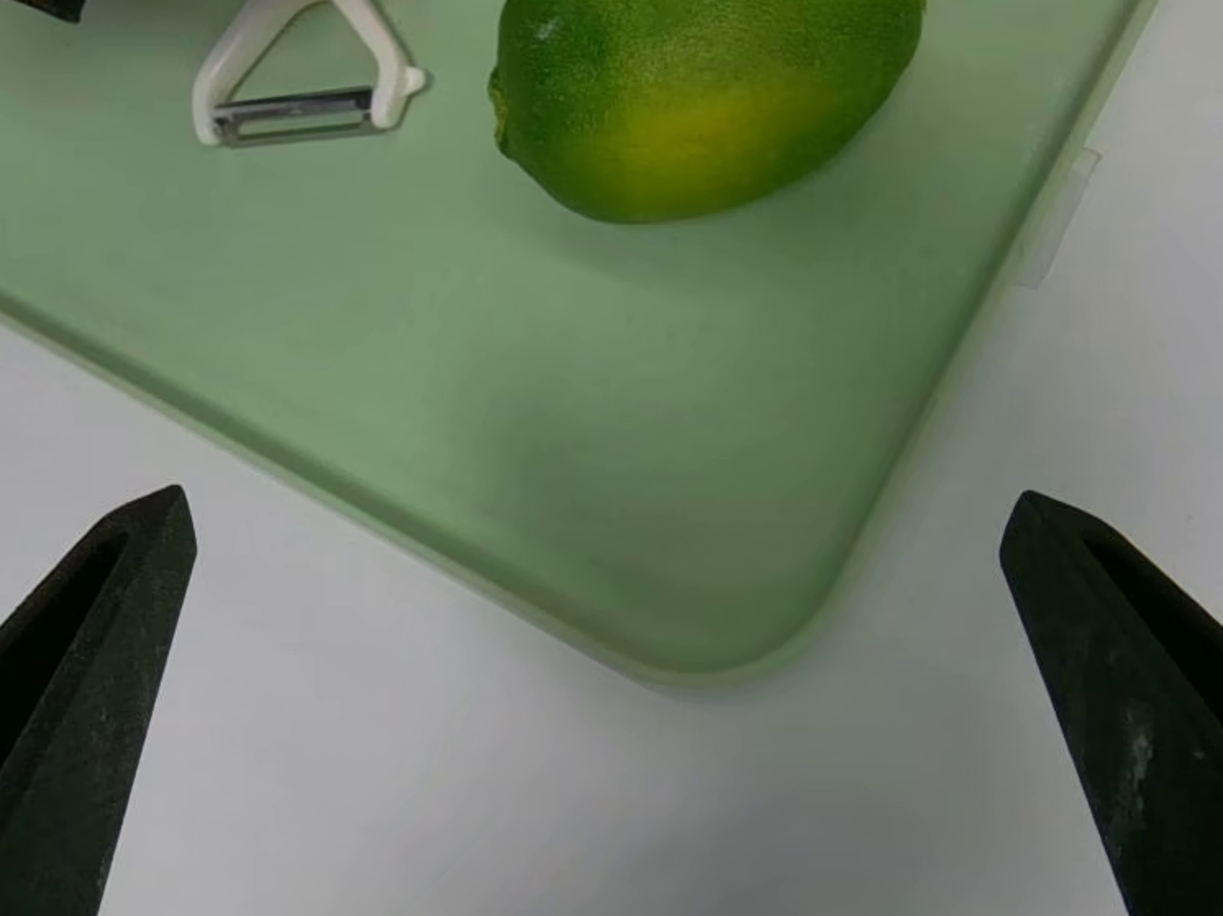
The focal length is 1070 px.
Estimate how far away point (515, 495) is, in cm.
25.7
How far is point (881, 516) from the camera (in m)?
0.22
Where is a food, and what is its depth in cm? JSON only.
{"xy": [686, 89], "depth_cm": 19.4}
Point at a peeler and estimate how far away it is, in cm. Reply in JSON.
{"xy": [351, 110], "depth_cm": 28.6}
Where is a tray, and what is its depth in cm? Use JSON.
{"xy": [599, 405], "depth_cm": 25.2}
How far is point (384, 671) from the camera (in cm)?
26.7
